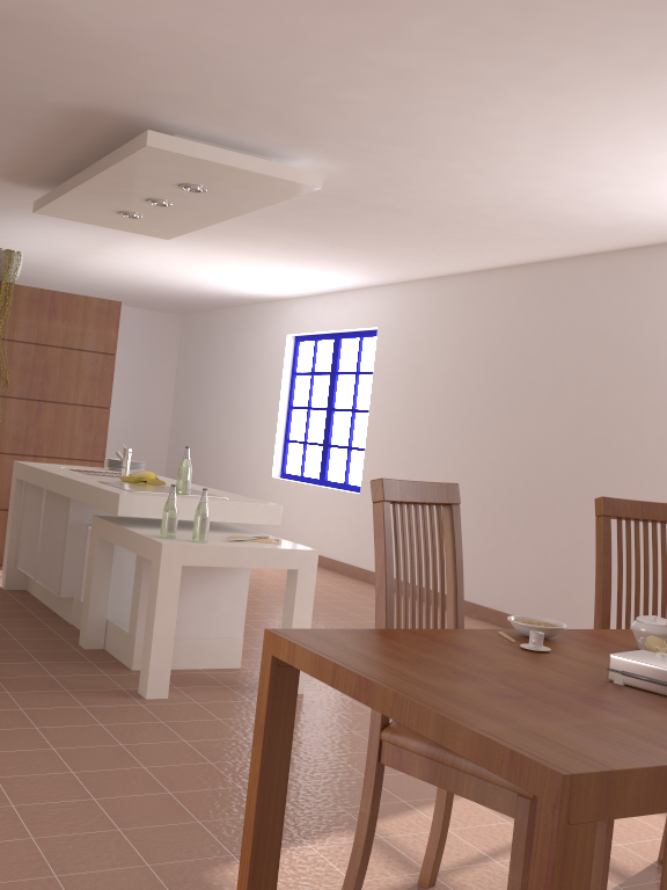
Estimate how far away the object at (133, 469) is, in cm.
665.0
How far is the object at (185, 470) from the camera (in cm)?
500.8
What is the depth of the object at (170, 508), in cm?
444.3
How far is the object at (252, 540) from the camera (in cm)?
472.3
